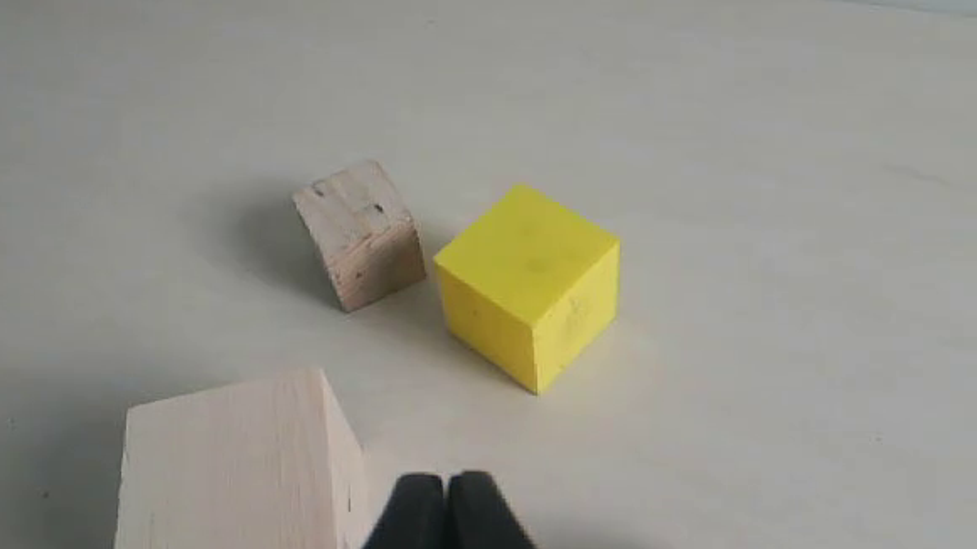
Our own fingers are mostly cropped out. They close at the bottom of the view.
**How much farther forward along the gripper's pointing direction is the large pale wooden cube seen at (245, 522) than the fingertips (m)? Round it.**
Approximately 0.15 m.

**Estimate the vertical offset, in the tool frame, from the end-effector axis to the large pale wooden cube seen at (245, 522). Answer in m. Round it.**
The gripper should go 0.10 m down.

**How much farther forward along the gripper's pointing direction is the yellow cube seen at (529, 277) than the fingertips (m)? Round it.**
Approximately 0.24 m.

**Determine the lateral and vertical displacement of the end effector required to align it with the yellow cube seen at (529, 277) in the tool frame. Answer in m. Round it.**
You'd move 0.04 m to the right and 0.04 m down.

